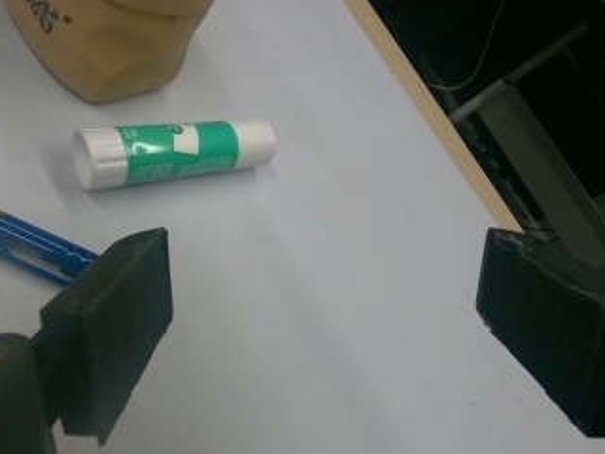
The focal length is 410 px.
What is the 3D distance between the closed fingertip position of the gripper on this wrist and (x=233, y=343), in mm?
90

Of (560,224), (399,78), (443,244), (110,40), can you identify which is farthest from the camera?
(560,224)

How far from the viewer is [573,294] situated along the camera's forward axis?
0.229 ft

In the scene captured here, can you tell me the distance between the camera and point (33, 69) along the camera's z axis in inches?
7.09

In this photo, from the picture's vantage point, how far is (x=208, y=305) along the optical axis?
0.182 meters

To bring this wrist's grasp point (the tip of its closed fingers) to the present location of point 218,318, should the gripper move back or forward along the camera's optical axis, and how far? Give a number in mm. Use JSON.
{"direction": "forward", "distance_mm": 70}

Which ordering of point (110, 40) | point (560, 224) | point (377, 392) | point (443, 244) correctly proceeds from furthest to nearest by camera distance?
point (560, 224) → point (443, 244) → point (377, 392) → point (110, 40)

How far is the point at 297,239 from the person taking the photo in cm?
23.0

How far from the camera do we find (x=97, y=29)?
0.507ft

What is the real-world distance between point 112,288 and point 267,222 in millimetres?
154

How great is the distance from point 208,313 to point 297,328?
48 millimetres

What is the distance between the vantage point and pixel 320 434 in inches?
7.40

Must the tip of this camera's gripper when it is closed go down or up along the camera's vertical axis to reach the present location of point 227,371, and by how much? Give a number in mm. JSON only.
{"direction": "down", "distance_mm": 56}

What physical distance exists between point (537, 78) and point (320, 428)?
1.550 metres

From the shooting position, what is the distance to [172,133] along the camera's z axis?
180mm

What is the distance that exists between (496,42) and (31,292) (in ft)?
5.592

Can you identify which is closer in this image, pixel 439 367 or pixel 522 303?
pixel 522 303

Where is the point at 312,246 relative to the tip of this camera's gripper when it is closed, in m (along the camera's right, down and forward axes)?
(0.001, 0.005, 0.122)

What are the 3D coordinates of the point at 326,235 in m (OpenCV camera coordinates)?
(0.014, 0.005, 0.244)

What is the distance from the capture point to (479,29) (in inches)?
59.46

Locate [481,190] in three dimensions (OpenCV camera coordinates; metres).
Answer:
(0.186, -0.038, 0.435)

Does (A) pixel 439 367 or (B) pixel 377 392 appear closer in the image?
(B) pixel 377 392

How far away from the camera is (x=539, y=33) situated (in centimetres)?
138.7

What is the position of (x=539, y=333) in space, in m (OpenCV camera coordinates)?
(0.044, 0.020, 0.078)

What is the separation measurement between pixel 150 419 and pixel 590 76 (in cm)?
161.3

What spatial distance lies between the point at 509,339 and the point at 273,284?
13.4cm
